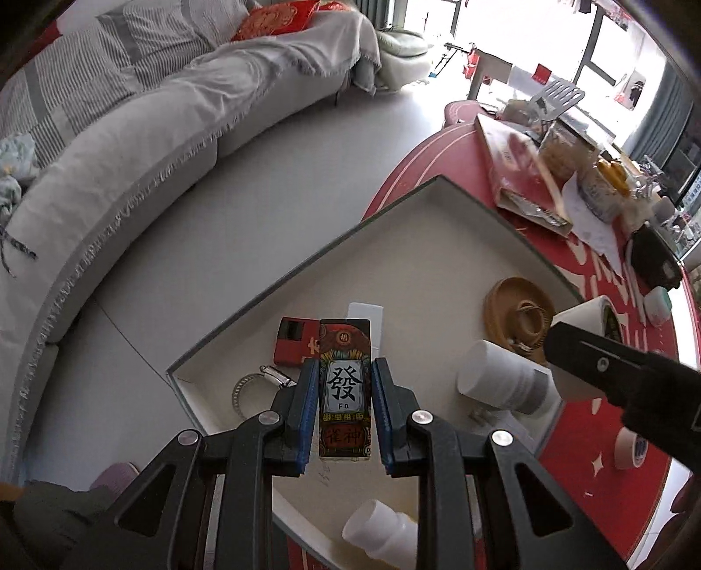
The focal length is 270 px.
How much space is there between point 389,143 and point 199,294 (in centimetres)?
105.3

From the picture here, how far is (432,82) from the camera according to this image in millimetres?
1799

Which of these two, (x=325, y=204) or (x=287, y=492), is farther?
(x=325, y=204)

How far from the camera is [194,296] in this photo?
0.681 metres

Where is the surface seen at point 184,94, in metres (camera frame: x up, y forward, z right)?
(0.548, 0.467, -0.427)

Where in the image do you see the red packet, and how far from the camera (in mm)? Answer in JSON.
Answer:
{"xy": [296, 342], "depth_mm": 172}

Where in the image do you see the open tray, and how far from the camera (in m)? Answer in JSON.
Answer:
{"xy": [438, 246], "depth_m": 0.233}

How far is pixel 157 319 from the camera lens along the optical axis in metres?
0.638

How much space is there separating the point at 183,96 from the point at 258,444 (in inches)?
32.06

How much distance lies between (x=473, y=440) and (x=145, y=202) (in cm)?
78.9

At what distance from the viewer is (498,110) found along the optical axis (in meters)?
0.590

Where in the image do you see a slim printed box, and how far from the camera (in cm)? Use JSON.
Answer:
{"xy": [345, 390], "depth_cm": 11.3}

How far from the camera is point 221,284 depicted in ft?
2.320

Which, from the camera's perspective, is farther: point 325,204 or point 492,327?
point 325,204

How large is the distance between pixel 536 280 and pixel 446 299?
105 millimetres

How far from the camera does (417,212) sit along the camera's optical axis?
246mm

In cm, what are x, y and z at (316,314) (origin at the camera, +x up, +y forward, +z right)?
(-1.1, 19.5, -2.0)

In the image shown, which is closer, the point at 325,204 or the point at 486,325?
the point at 486,325

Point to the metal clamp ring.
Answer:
(259,386)

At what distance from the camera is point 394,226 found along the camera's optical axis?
0.233 metres

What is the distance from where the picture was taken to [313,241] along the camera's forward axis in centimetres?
79.9
